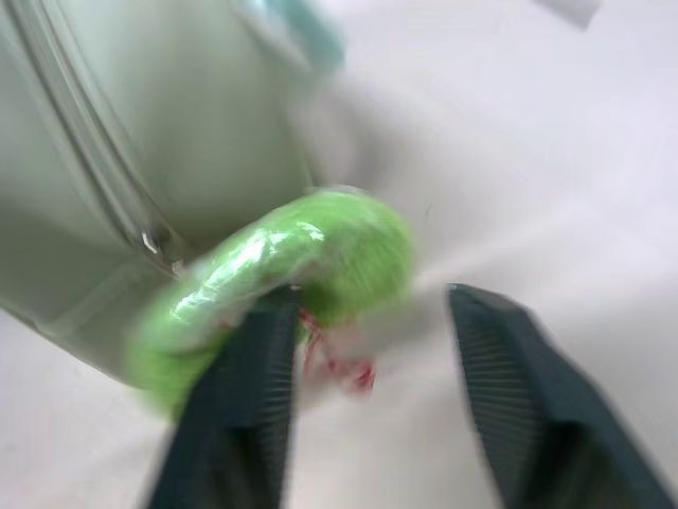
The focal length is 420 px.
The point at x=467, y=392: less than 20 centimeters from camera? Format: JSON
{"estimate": true}
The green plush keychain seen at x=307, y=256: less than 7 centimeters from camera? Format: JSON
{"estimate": false}
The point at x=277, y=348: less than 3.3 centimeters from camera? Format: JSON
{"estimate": false}
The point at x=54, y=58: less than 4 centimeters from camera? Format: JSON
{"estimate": false}
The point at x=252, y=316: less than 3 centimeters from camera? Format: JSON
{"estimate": false}
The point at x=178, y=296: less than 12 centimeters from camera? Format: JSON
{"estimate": true}
